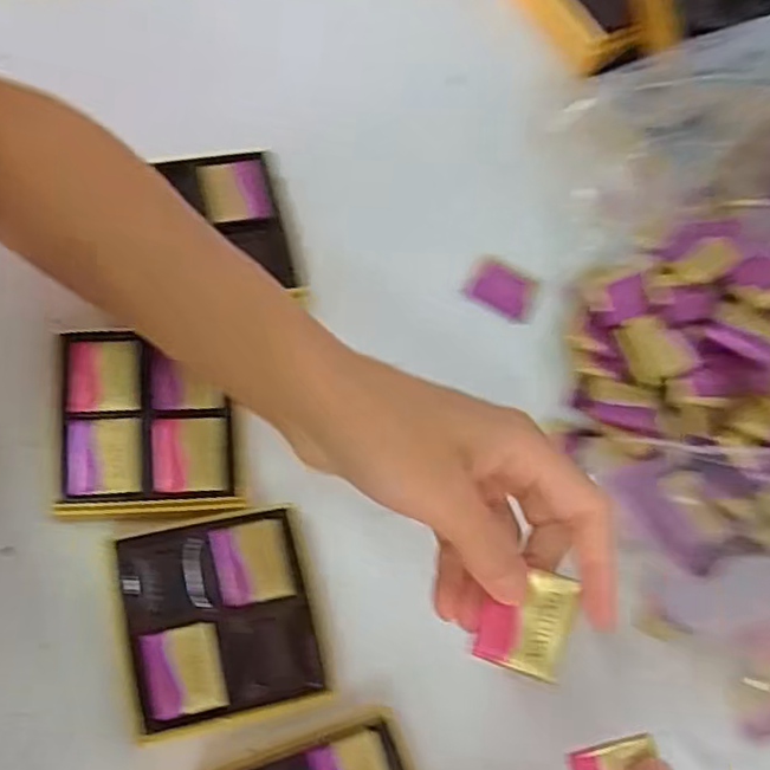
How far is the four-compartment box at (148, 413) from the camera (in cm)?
39.6
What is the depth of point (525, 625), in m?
0.28
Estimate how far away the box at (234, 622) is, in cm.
37.3
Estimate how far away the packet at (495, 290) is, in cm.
46.9
